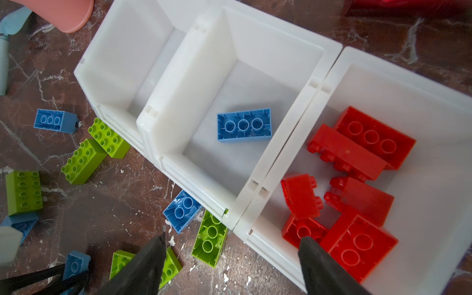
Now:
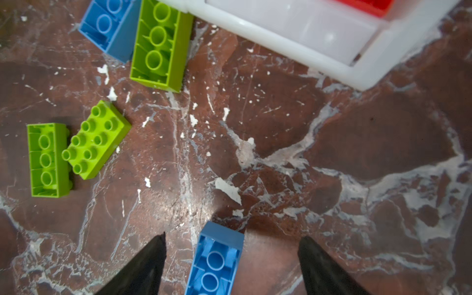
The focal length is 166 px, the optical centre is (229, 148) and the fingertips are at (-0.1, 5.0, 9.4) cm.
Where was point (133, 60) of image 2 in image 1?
[195, 243]
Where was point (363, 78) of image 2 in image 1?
out of view
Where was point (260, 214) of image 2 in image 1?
out of view
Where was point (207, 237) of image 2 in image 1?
out of view
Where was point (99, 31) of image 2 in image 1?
[176, 217]
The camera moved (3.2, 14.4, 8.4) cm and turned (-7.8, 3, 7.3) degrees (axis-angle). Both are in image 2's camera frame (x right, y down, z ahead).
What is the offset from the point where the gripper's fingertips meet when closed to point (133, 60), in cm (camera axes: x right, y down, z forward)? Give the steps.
Match in image 1: (195, 243)
Lens distortion: small, but non-square pixels can throw off triangulation
Depth by eye ≈ 12.2 cm
Right of the camera ≈ -7.0 cm
Down from the camera ≈ -6.1 cm
Offset = (right, down, depth) - fingertips = (-7.0, -6.1, 12.2) - (-0.1, 5.0, 9.4) = (-6.9, -11.1, 2.8) cm
Is that point where the fingertips would close? no
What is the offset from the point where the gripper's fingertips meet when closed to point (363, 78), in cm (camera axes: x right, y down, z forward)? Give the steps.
Match in image 1: out of view, so can't triangulate
Depth by eye ≈ 8.8 cm
Right of the camera ≈ 7.1 cm
Down from the camera ≈ -3.5 cm
Offset = (right, down, depth) - fingertips = (7.1, -3.5, 8.8) - (-0.1, 5.0, 9.4) = (7.2, -8.5, -0.6) cm
Is that point where the fingertips would close? no
